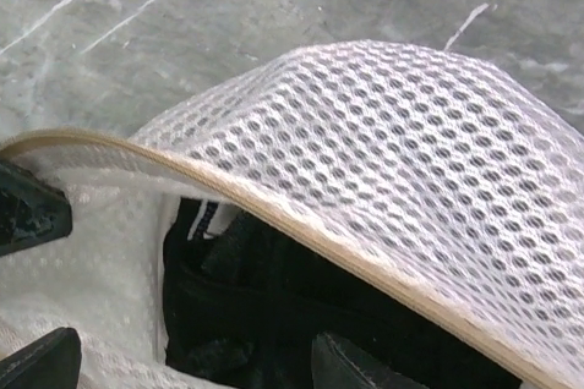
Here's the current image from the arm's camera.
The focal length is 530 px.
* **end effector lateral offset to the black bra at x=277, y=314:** right 0.026 meters
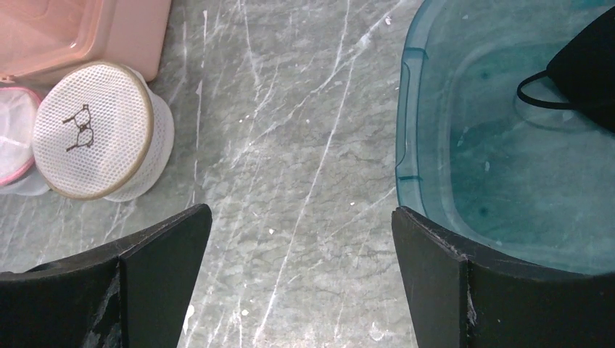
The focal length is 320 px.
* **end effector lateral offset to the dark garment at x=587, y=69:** right 0.217 meters
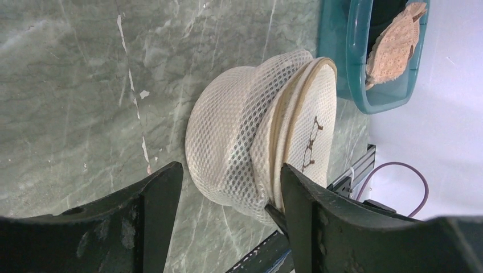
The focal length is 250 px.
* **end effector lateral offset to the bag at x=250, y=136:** right 0.014 meters
